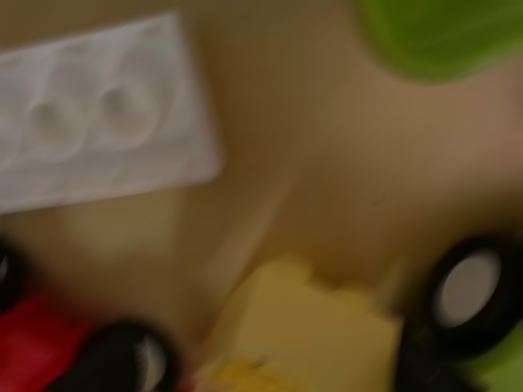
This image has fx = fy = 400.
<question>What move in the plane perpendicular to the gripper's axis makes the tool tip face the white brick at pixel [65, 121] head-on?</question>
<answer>Left by 4.2 cm, up by 5.1 cm</answer>
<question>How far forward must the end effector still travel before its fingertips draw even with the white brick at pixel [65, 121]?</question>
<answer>1.4 cm</answer>
